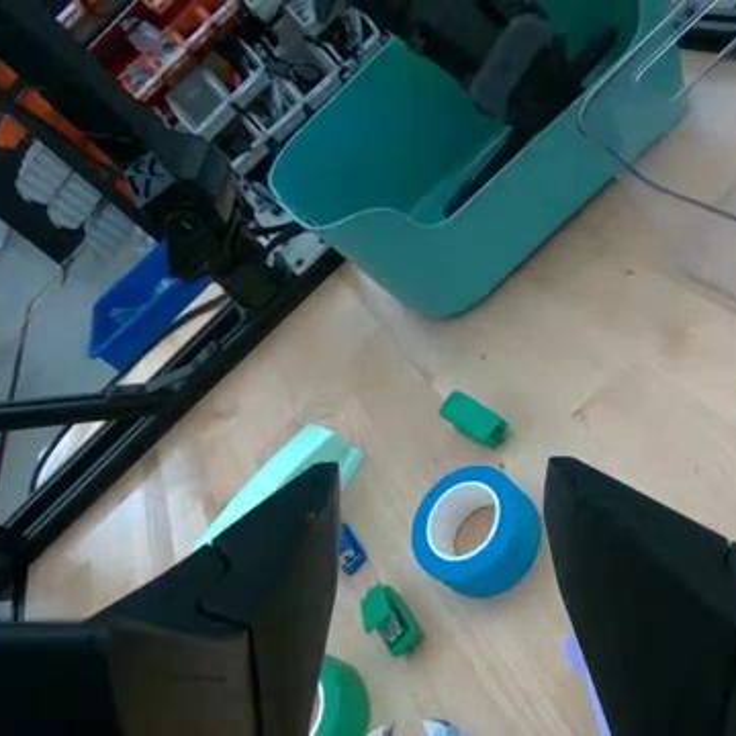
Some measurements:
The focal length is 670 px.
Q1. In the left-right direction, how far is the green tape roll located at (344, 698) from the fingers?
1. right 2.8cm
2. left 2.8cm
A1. 2. left 2.8cm

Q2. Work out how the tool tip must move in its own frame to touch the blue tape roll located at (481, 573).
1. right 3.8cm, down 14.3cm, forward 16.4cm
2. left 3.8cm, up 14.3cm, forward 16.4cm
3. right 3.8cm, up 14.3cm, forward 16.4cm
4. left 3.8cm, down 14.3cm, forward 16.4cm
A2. 1. right 3.8cm, down 14.3cm, forward 16.4cm

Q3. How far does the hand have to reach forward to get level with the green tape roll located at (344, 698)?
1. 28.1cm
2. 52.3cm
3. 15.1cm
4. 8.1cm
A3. 3. 15.1cm

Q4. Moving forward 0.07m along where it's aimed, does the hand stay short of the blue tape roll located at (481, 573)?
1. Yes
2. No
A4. 1. Yes

